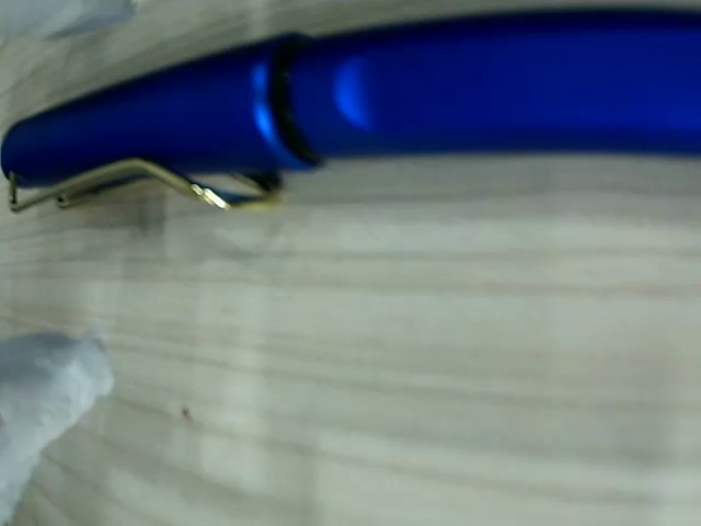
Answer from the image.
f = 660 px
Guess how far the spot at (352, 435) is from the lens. From where the picture was taken, the spot at (352, 435) is about 5.7 cm away.
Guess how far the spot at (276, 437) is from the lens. From where the picture was taken, the spot at (276, 437) is about 6.3 cm away.
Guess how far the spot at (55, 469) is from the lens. From where the picture was taken, the spot at (55, 469) is about 10.2 cm away.
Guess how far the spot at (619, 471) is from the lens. From where the picture was taken, the spot at (619, 471) is about 4.3 cm away.
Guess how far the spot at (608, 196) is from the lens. From where the picture was taken, the spot at (608, 196) is about 4.2 cm away.
